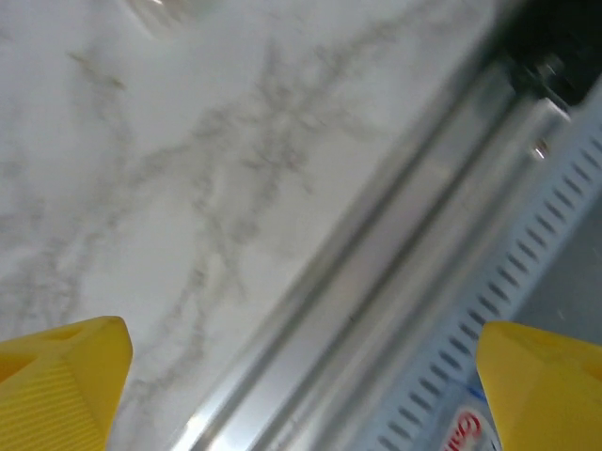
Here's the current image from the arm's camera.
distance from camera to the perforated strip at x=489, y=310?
23.7 centimetres or so.
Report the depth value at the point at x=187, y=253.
21.4 centimetres from the camera.
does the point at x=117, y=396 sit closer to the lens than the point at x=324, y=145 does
yes
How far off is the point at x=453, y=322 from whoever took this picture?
23.4 centimetres.
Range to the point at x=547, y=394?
Depth: 6.8 centimetres.
